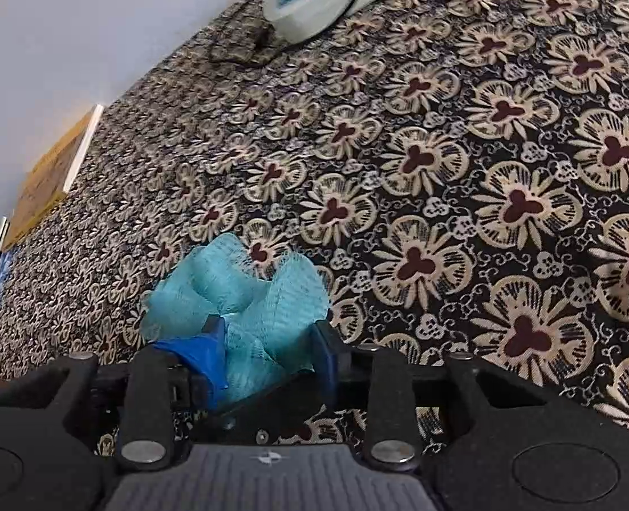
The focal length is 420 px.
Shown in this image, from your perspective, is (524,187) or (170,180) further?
(170,180)

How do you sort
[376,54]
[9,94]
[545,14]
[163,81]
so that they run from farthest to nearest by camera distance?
1. [9,94]
2. [163,81]
3. [376,54]
4. [545,14]

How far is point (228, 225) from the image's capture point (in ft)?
0.828

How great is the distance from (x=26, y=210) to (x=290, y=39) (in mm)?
540

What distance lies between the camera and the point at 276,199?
0.238m

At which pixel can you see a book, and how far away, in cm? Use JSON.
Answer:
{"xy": [61, 173], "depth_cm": 52.5}

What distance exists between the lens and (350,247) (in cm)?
19.5

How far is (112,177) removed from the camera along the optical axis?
42.2cm

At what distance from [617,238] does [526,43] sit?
11.7 cm

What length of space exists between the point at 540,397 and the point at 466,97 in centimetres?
16.3

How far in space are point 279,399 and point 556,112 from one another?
16.0cm

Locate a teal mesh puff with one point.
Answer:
(227,287)

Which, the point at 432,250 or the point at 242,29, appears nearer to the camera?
the point at 432,250

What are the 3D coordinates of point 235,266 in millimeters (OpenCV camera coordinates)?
(-31, 4, 163)

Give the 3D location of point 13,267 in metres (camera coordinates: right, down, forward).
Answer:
(-0.457, 0.026, 0.533)

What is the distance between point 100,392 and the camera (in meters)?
0.079

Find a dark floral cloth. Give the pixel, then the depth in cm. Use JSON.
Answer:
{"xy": [500, 138], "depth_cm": 17.0}

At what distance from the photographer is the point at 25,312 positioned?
0.417 meters

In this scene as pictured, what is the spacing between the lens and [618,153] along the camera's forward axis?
13.4 centimetres

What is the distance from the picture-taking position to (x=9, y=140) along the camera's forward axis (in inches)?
24.17
